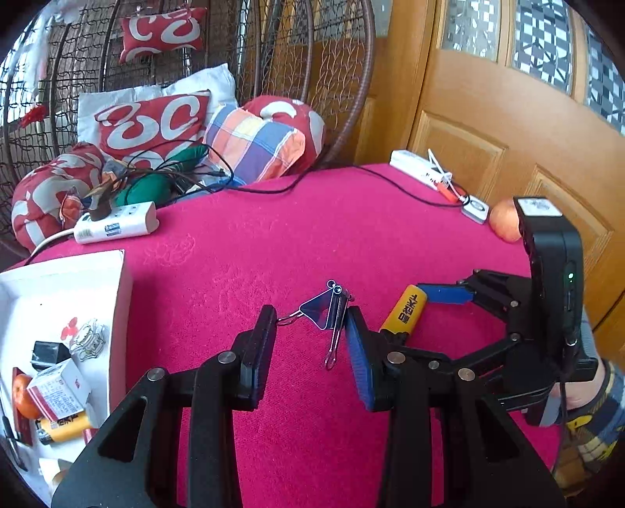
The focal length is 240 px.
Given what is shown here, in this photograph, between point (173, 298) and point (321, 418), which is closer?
point (321, 418)

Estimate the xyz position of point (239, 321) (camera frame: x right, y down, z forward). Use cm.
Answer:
(-6.1, 5.7, 19.9)

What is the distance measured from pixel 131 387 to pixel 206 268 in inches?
5.69

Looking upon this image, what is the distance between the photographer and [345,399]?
15.7 cm

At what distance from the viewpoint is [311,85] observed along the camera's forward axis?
56.0cm

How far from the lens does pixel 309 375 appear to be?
17.0 centimetres

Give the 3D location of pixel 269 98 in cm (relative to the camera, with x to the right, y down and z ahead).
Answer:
(-8.6, -33.9, 43.4)

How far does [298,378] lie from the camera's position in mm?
168

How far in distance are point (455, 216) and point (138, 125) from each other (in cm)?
84.1

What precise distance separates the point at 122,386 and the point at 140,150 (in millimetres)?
645

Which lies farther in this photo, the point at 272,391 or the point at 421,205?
the point at 421,205

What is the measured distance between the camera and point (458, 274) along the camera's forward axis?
0.279 meters

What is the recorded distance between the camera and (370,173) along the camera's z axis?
484 millimetres

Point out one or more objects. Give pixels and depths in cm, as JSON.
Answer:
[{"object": "metal binder clip", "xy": [326, 313], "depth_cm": 11.8}]

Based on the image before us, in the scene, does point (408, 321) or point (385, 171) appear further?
point (385, 171)

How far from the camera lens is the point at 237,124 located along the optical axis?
1.539 ft

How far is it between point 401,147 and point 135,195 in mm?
635

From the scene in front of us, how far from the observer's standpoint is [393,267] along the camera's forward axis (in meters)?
0.275
